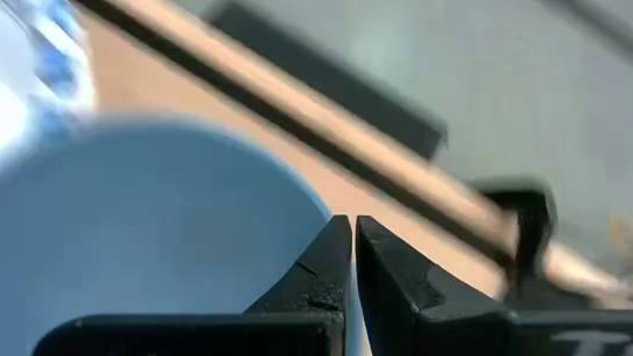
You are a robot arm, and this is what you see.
Prompt: does the camera sit more than 0.1 m from the spot at (x=108, y=83)
Response: Yes

Prompt: Give me the range from the camera to the spot at (x=604, y=32). Roughly is fine.
Response: 1.26 m

Prompt: Where along the depth axis is the spot at (x=382, y=5), counting from the camera? Roughly is fine.
Response: 1.18 m

Prompt: Estimate how far from the lens the spot at (x=621, y=253) is. Roughly is fine.
Response: 1.16 m

Prompt: I'd like the distance from the camera to the spot at (x=295, y=95). Roughly is fine.
Response: 0.27 m

